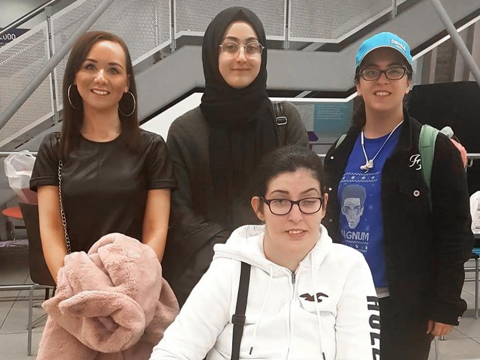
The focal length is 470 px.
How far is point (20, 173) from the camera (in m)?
2.264
